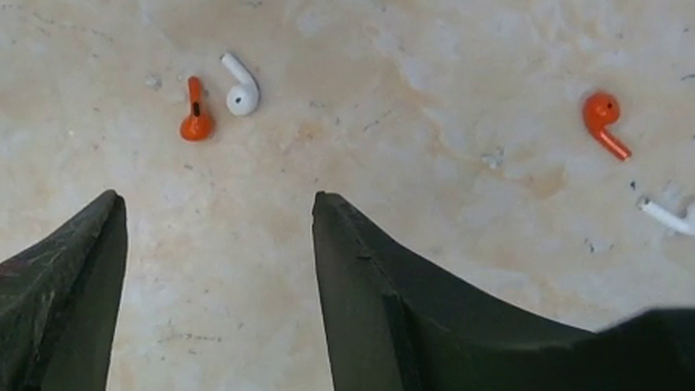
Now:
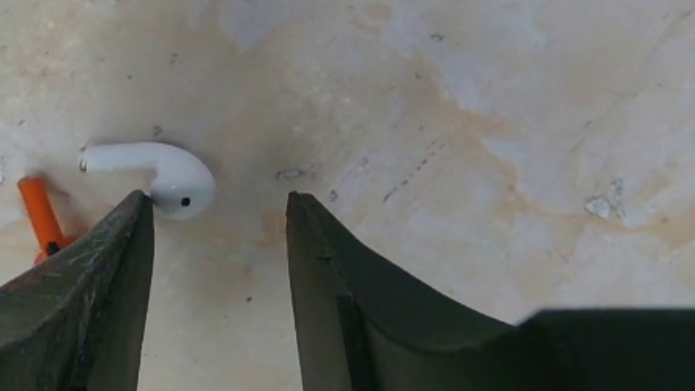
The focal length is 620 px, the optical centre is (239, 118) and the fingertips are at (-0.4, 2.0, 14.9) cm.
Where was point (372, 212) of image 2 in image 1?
[357, 134]
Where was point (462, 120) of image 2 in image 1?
[411, 94]
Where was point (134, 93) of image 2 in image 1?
[250, 48]
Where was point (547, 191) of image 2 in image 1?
[457, 144]
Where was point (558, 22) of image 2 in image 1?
[467, 52]
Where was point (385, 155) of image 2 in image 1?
[367, 104]
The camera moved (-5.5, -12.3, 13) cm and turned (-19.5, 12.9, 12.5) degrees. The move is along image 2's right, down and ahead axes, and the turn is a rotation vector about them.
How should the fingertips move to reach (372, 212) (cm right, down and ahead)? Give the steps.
Match in image 1: (357, 134)
Lens distortion: small
Without the rotation = (357, 134) rotated by (19.5, -12.9, -12.5) degrees = (195, -93)
Disparity in y = -93 - 212 = -305 px
Pixels from centre = -93 - 118 = -211 px
Depth = (focal length * move down - pixels from centre * move ahead) / disparity = (620 * (-12.3) - (-211) * 13) / (-305) = (-7626 - (-2743)) / (-305) = -4883 / (-305) = 16.0 cm
Right of the camera = (x - centre x) * depth / focal length = (372 - 239) * 16.0 / 620 = 3.4 cm
Down from the camera = (y - centre y) * depth / focal length = (212 - 118) * 16.0 / 620 = 2.4 cm
Offset = (right, down, depth) - fingertips = (3.4, 2.4, 16.0) - (-0.4, 2.0, 14.9) = (3.8, 0.4, 1.1) cm
Would the fingertips close on that exact spot? maybe
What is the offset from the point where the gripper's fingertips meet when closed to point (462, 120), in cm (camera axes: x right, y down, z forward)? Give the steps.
Match in image 1: (411, 94)
Lens distortion: small
Without the rotation = (411, 94) rotated by (19.5, -12.9, -12.5) degrees = (241, -147)
Disparity in y = -147 - 120 = -267 px
Pixels from centre = -147 - 118 = -265 px
Depth = (focal length * move down - pixels from centre * move ahead) / disparity = (620 * (-12.3) - (-265) * 13) / (-267) = (-7626 - (-3445)) / (-267) = -4181 / (-267) = 15.7 cm
Right of the camera = (x - centre x) * depth / focal length = (462 - 239) * 15.7 / 620 = 5.6 cm
Down from the camera = (y - centre y) * depth / focal length = (120 - 118) * 15.7 / 620 = 0.1 cm
Offset = (right, down, depth) - fingertips = (5.6, 0.1, 15.7) - (-0.4, 2.0, 14.9) = (6.0, -1.9, 0.8) cm
Would the fingertips close on that exact spot? no
